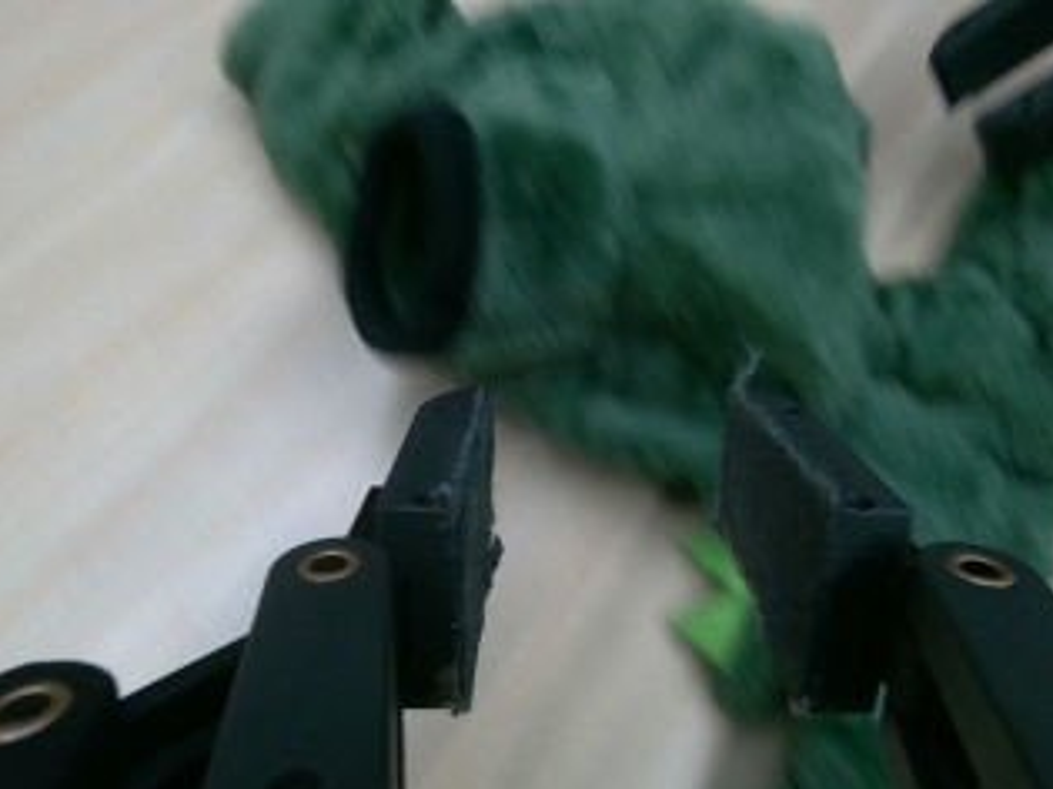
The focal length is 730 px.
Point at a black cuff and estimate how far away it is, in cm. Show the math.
Position in the image: (412, 229)
Edges: (412, 108), (412, 352)
Size in the image = 352 − 108 = 244 px
Actual size ≈ 5.2 cm
Distance = focal length × actual size / size in the image = 730 × 5.2 / 244 = 15.6 cm
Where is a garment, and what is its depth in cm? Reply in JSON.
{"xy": [707, 252], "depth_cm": 15.4}
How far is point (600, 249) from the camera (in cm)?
15.8
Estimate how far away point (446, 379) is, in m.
0.189
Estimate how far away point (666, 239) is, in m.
0.157
